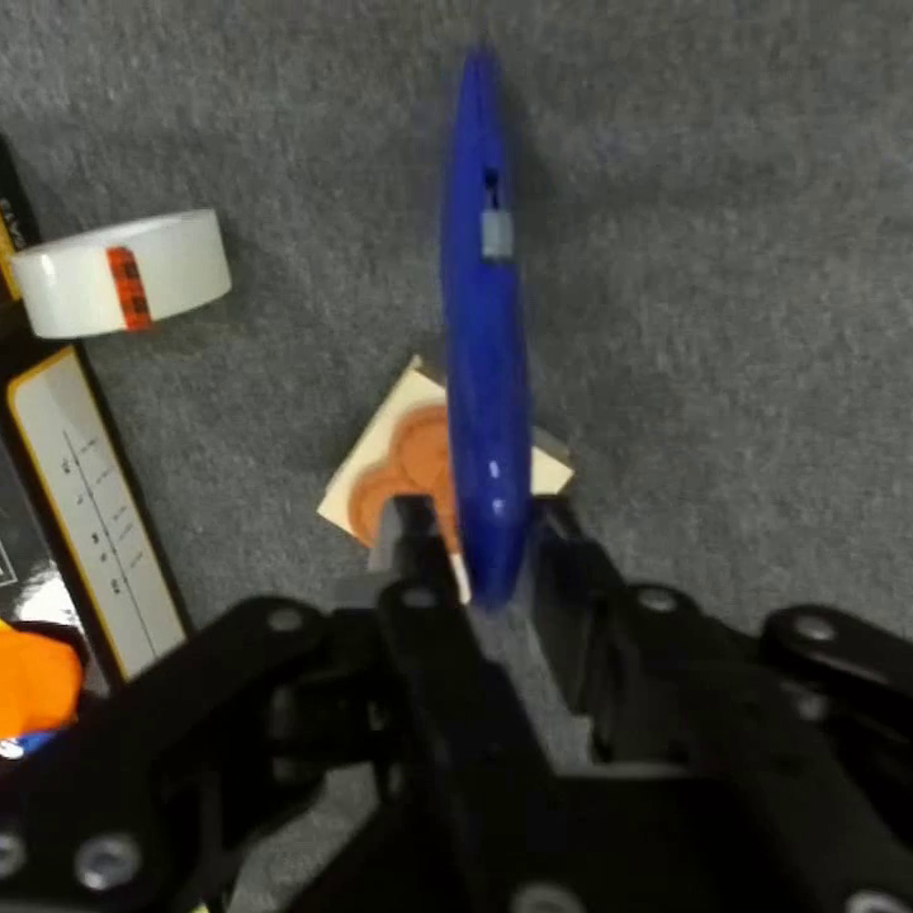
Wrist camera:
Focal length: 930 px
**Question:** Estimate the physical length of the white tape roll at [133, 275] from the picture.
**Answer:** Best guess, 5.2cm.

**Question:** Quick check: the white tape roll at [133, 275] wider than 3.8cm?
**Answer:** no

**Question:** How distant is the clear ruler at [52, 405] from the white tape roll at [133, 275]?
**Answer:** I get 5.6cm.

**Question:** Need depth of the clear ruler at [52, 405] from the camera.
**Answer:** Depth: 26.3cm.

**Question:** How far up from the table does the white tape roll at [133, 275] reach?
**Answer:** It stands 4.6cm high.

